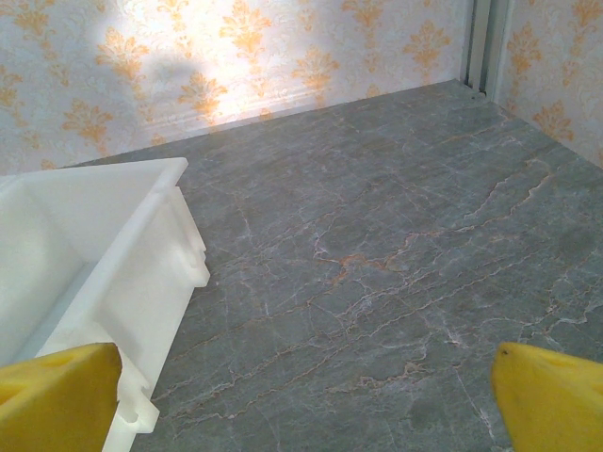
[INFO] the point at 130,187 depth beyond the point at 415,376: 47 millimeters
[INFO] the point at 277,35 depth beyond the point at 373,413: 258 millimeters
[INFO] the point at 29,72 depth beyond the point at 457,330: 212 millimeters
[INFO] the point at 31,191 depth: 233 millimeters
